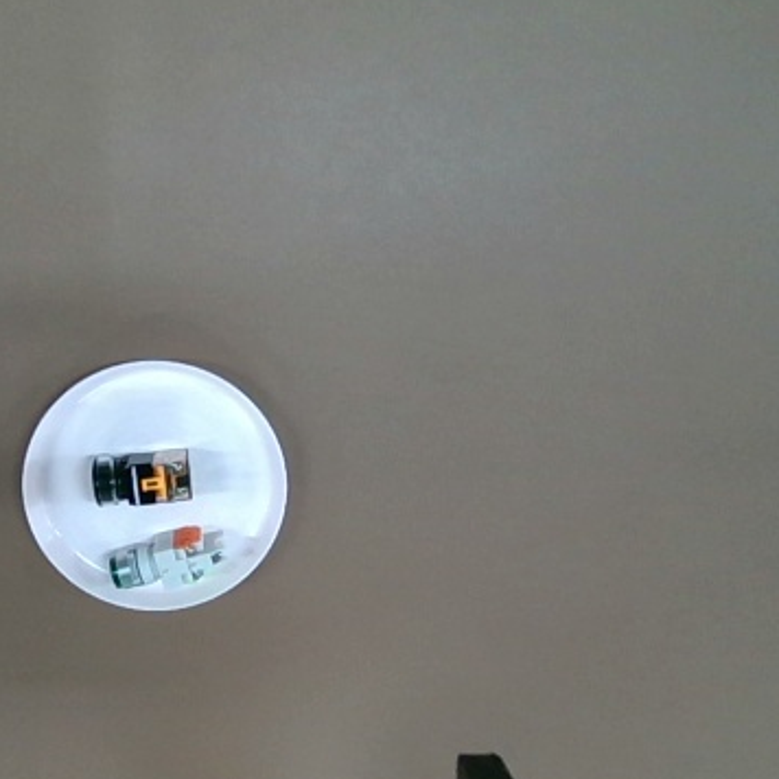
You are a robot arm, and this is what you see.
in-plane offset from the gripper axis to the switch at 143,473: left 0.07 meters and up 0.01 meters
vertical fingertip jog to the plate at 195,405 in wrist frame: up 0.05 meters
